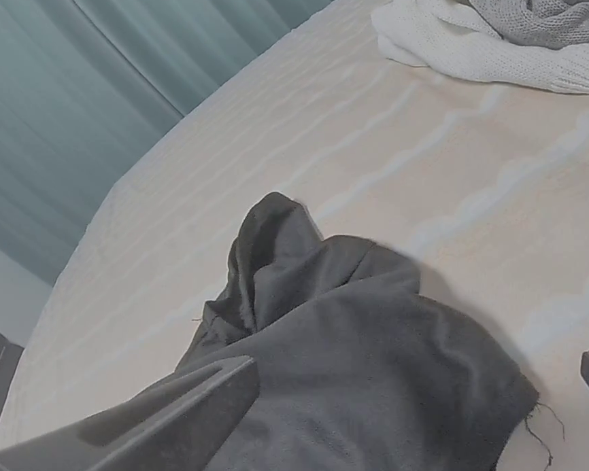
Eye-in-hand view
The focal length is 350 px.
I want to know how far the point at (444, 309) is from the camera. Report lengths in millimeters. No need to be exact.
I'd estimate 124 mm.
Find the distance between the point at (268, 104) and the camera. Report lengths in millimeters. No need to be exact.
574 mm.
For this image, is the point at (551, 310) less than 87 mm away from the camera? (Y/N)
N
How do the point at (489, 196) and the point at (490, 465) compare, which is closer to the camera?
The point at (490, 465), I think.
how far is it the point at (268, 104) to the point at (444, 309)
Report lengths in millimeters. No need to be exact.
Straight line: 522 mm.
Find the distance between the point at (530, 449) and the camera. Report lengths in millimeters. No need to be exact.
Around 96 mm.
